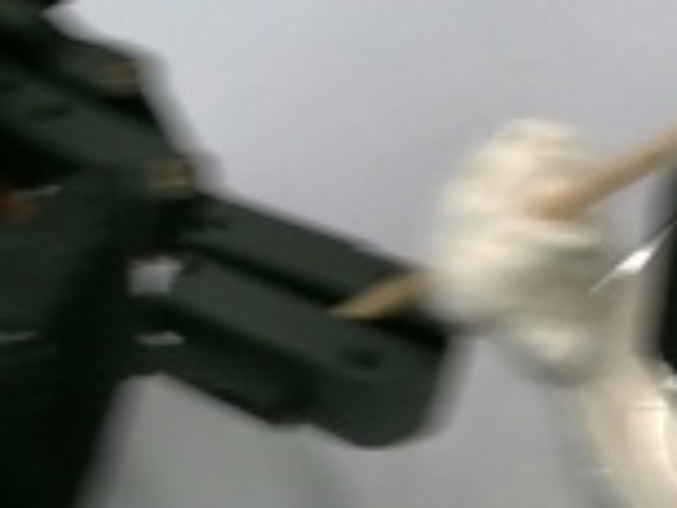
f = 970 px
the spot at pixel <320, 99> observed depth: 292 millimeters
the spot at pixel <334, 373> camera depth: 123 millimeters
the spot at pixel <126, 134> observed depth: 151 millimeters
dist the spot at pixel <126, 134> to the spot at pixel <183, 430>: 100 millimeters
